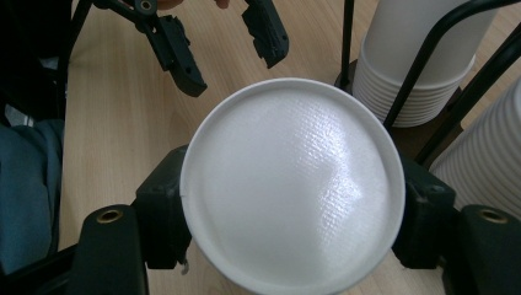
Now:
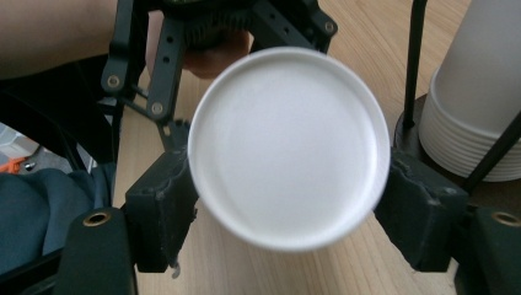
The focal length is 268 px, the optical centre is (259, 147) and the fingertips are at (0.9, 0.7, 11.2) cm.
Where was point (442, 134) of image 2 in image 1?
[368, 87]
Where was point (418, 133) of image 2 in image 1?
[351, 89]
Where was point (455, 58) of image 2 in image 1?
[379, 25]
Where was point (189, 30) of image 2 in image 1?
out of view
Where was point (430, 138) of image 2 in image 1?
[360, 91]
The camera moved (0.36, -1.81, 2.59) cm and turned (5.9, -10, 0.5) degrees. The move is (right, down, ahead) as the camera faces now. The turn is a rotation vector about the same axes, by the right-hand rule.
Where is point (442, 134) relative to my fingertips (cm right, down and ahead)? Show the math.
Match in image 1: (368, 87)
Lens distortion: small
Corrected for the turn = (368, 87) rotated by (-5.9, 10, -0.5) degrees = (424, 110)
Shift in y = 110 − 134 = -24 px
Pixels from centre = 110 − 147 = -37 px
Depth = (focal length × move down − pixels from centre × move ahead) ÷ shift = (268 × (-1.81) − (-37) × 2.59) ÷ (-24) = (-485.08 − (-95.83)) ÷ (-24) = -389.25 ÷ (-24) = 16.2 cm
Right of the camera = (x − centre x) × depth ÷ focal length = (442 − 259) × 16.2 ÷ 268 = 11.1 cm
Down from the camera = (y − centre y) × depth ÷ focal length = (134 − 147) × 16.2 ÷ 268 = -0.8 cm
From the fingertips = (right, down, depth) − fingertips = (11.1, -0.8, 16.2) − (0.9, 0.7, 11.2) = (10.2, -1.5, 5.0) cm
Between the fingers? no
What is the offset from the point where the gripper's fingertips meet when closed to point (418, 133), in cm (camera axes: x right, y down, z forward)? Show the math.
Match in image 1: (351, 89)
Lens distortion: small
Corrected for the turn = (351, 89) rotated by (-5.9, 10, -0.5) degrees = (405, 113)
Shift in y = 113 − 133 = -20 px
Pixels from centre = 113 − 147 = -34 px
Depth = (focal length × move down − pixels from centre × move ahead) ÷ shift = (268 × (-1.81) − (-34) × 2.59) ÷ (-20) = (-485.08 − (-88.06)) ÷ (-20) = -397.02 ÷ (-20) = 19.9 cm
Right of the camera = (x − centre x) × depth ÷ focal length = (418 − 259) × 19.9 ÷ 268 = 11.8 cm
Down from the camera = (y − centre y) × depth ÷ focal length = (133 − 147) × 19.9 ÷ 268 = -1.0 cm
From the fingertips = (right, down, depth) − fingertips = (11.8, -1.0, 19.9) − (0.9, 0.7, 11.2) = (10.9, -1.7, 8.7) cm
Between the fingers? no
